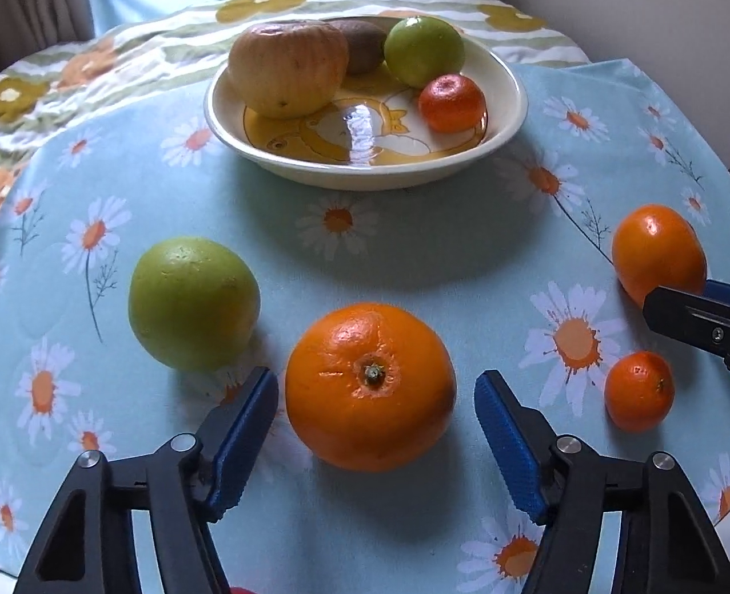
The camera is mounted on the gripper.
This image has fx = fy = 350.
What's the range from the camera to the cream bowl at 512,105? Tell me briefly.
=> Somewhere near 17.3 centimetres.
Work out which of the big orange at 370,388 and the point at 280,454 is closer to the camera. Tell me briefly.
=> Pretty sure it's the big orange at 370,388.
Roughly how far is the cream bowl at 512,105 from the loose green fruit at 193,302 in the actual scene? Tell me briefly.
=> I'd say 19.6 centimetres.
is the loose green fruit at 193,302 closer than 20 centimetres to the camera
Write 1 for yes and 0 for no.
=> 1
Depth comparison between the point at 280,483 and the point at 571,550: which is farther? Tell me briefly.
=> My answer is the point at 280,483.
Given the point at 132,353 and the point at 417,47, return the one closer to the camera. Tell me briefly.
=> That's the point at 132,353.
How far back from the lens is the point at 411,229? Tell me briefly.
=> Close to 17.0 centimetres.
